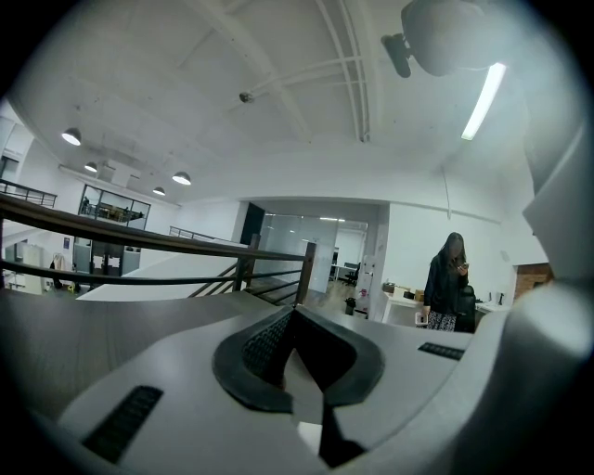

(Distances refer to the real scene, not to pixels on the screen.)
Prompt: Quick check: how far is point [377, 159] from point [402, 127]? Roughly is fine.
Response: approximately 0.8m

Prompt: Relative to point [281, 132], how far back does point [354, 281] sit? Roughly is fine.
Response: approximately 2.9m

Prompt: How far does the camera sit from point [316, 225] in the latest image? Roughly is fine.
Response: approximately 4.6m

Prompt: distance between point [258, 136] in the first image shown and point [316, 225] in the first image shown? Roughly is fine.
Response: approximately 3.2m

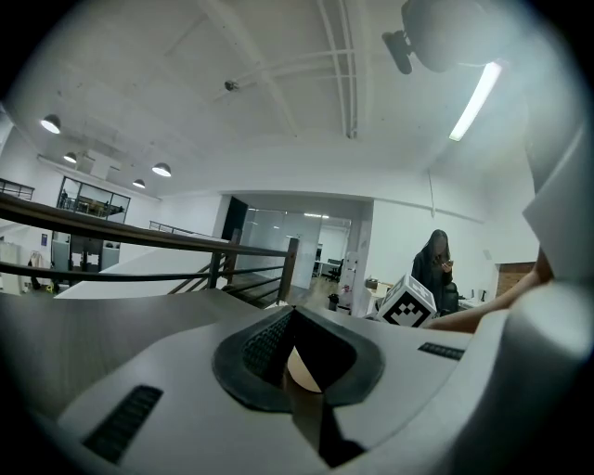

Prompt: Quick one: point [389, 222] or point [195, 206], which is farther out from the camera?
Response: point [195, 206]

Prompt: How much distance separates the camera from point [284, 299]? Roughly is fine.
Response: approximately 2.4m

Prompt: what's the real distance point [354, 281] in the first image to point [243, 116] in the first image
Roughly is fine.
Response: approximately 6.7m

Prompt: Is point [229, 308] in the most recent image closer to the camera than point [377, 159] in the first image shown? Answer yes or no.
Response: yes

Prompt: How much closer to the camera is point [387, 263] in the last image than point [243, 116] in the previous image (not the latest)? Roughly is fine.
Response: 0.4m

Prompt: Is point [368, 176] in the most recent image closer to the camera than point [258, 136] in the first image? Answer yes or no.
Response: yes

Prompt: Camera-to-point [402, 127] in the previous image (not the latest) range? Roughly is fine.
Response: approximately 1.7m

